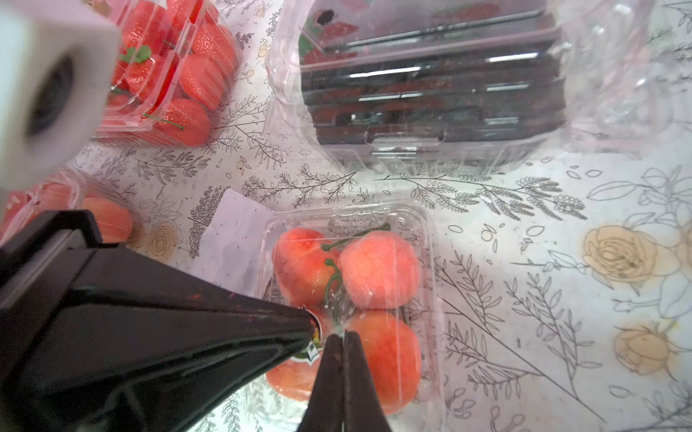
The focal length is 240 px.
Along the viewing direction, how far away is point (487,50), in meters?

0.098 m

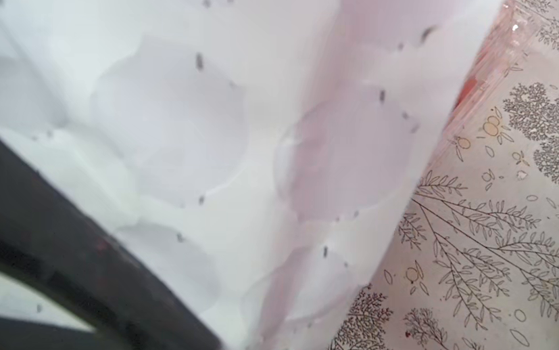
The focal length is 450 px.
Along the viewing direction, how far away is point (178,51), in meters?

0.060 m

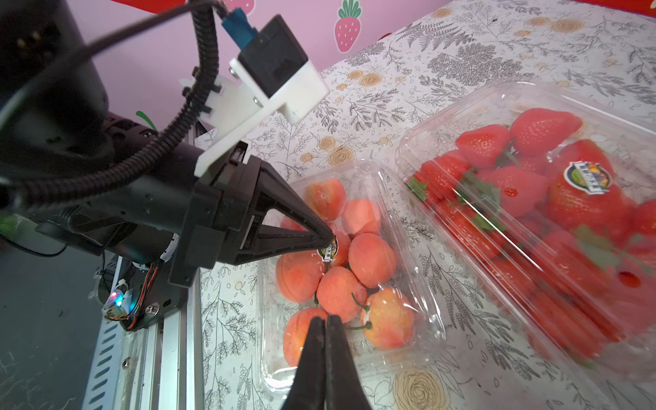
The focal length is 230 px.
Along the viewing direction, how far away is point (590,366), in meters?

0.128 m

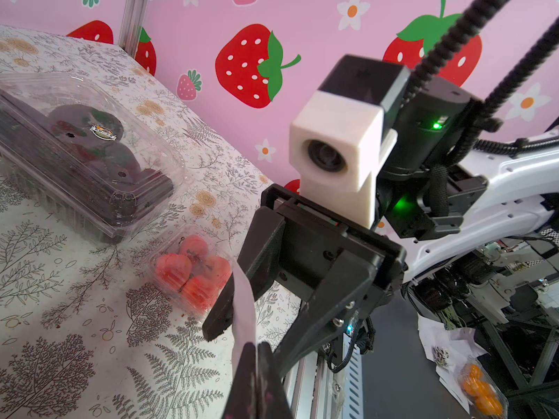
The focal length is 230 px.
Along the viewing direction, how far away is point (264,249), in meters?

0.150 m

